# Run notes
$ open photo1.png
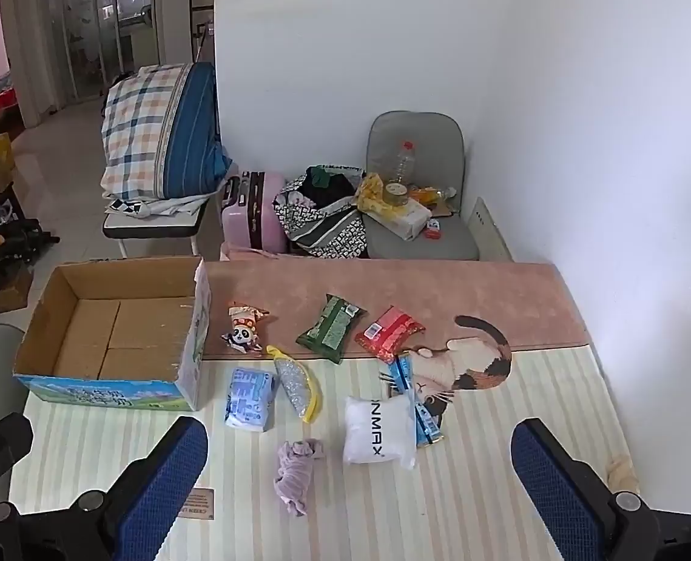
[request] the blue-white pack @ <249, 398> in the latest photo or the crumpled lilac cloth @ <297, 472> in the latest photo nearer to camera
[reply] The crumpled lilac cloth
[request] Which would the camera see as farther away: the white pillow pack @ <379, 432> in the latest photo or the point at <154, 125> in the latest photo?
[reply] The point at <154, 125> in the latest photo
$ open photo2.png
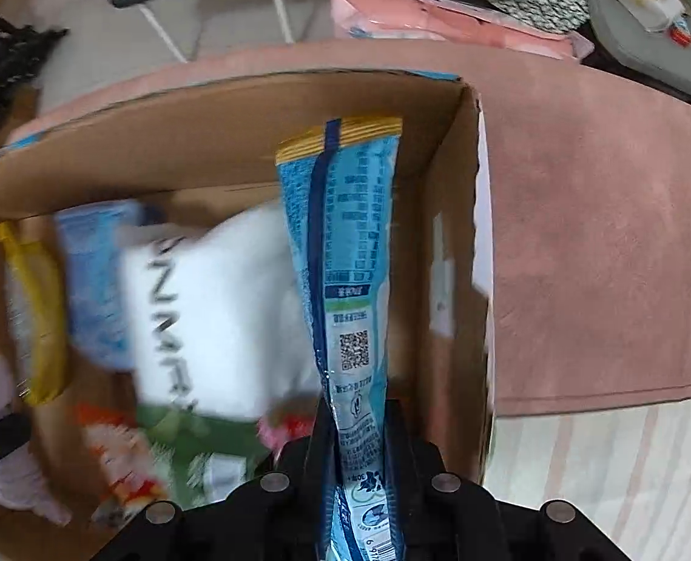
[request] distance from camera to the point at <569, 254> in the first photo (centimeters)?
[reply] 80.7 cm
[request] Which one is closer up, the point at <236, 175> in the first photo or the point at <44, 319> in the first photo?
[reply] The point at <44, 319> in the first photo
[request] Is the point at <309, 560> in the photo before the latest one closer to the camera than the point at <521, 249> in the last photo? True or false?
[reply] False
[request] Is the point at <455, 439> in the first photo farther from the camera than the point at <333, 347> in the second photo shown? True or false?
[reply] True
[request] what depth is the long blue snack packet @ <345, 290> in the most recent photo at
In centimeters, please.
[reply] 10.2 cm
